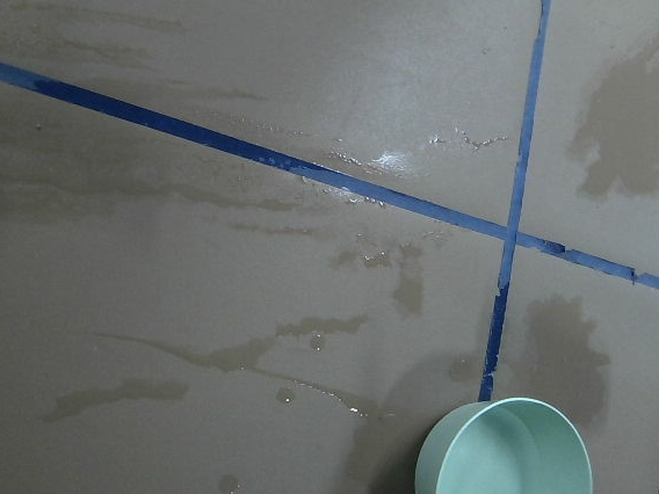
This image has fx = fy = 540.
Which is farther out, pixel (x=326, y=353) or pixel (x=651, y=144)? pixel (x=651, y=144)
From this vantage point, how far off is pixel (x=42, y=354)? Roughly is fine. around 284 millimeters
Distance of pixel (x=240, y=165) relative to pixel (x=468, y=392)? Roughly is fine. around 219 millimeters
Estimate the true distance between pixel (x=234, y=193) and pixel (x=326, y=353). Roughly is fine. around 116 millimeters
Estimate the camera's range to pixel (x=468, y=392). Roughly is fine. around 377 millimeters
